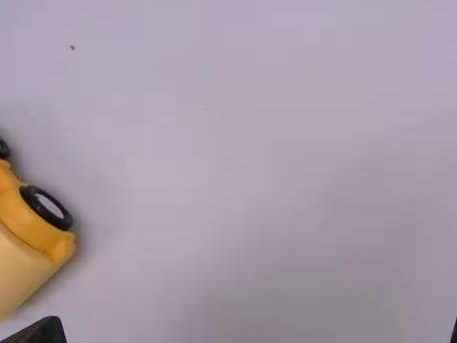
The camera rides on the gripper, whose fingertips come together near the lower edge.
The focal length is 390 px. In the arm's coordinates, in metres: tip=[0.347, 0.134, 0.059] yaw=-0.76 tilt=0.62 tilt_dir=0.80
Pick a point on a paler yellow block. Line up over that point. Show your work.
Paler yellow block: at (5, 238)
Spot straight below the gripper: (258, 298)
Gap right in the image ≈ -0.100 m
Gap up in the image ≈ 0.027 m
Image right, in the arm's axes = (cos(yaw), sin(yaw)) = (cos(-0.76), sin(-0.76)) = (0.725, -0.689)
Image up, in the arm's axes = (-sin(yaw), cos(yaw)) = (0.689, 0.725)
Move = gap right × image right + gap up × image up = -0.100 × (0.725, -0.689) + 0.027 × (0.689, 0.725) = (-0.054, 0.088) m
Goal = tip + move = (0.347, 0.134) + (-0.054, 0.088) = (0.293, 0.222) m
Distance to move = √((-0.054)² + 0.088²) = 0.103 m
Already lined up (within 0.02 m)? 0.103 ≥ 0.02, so no
